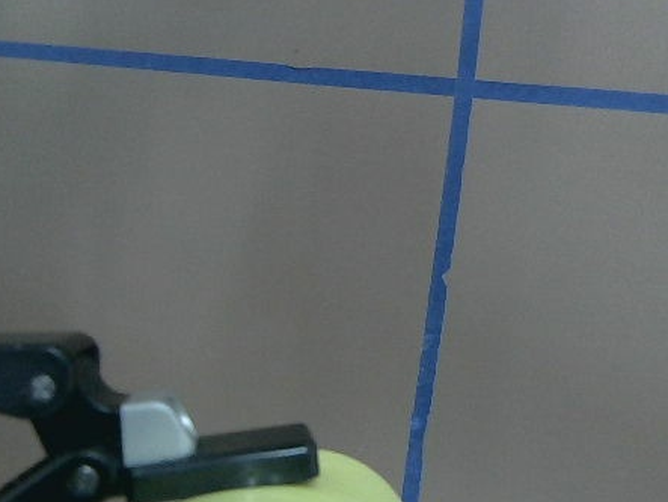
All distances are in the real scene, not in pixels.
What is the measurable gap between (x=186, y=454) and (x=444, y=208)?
9.99 inches

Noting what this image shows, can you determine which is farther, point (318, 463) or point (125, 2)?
point (125, 2)

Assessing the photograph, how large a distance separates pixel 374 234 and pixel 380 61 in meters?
0.096

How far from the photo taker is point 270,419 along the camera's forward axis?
40.4 centimetres

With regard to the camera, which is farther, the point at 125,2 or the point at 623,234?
the point at 125,2

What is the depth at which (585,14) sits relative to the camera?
354 mm

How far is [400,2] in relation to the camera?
0.377 m

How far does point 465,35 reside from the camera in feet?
1.211

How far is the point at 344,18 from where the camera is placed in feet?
1.264

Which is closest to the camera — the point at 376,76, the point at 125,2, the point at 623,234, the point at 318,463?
the point at 318,463

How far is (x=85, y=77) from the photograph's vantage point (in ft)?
1.401

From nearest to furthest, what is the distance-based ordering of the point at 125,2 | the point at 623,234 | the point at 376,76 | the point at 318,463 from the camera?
the point at 318,463 < the point at 623,234 < the point at 376,76 < the point at 125,2

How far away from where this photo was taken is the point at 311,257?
1.295ft

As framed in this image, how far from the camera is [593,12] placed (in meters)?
0.353

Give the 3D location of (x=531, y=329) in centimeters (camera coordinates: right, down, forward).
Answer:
(10.5, 4.2, 36.6)

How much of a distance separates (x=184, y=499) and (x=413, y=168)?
25.9 centimetres

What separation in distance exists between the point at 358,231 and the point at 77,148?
18.2cm

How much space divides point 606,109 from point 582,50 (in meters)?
0.033

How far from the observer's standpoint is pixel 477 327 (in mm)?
373

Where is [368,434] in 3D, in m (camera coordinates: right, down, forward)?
(0.019, 0.102, 0.390)

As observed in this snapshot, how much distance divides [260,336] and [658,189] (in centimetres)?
23.0

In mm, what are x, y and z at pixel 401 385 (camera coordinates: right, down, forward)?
(37, 74, 384)
